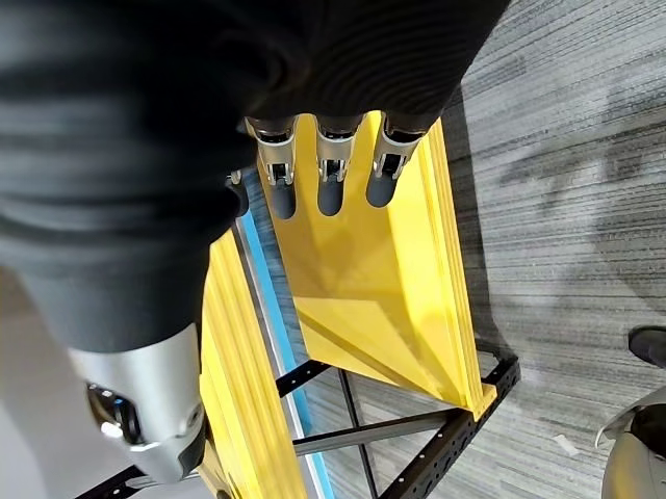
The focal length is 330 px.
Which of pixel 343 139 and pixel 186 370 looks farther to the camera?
pixel 343 139

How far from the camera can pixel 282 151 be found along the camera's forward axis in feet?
0.450

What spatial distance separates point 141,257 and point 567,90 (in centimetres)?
62.7

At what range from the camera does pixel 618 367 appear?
0.525 m

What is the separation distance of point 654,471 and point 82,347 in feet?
1.162

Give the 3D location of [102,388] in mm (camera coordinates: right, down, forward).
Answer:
(-43, 25, 66)

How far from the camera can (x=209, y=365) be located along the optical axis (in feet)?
0.832

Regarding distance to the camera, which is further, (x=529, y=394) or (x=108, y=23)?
(x=529, y=394)

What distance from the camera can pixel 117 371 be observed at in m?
0.064

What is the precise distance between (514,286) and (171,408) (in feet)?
2.170

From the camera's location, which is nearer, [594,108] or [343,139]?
[343,139]

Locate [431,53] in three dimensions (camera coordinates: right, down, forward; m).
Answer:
(0.023, -0.043, 0.066)

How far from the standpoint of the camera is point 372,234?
56.8cm

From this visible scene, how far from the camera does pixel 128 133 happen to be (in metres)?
0.043

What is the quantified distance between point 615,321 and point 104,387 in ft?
2.225

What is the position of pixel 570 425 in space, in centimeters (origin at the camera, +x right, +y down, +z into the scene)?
(46.6, 29.5, 60.3)

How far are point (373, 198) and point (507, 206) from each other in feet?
1.678

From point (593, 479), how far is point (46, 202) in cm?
87.7

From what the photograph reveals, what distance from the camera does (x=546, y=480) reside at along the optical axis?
0.670 metres

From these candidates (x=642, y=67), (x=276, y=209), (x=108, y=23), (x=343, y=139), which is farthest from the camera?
(x=642, y=67)

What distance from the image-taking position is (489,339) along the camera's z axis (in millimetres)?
670

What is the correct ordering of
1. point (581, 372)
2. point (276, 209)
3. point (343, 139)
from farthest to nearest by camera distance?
1. point (581, 372)
2. point (276, 209)
3. point (343, 139)

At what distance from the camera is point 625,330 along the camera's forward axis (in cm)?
50.5
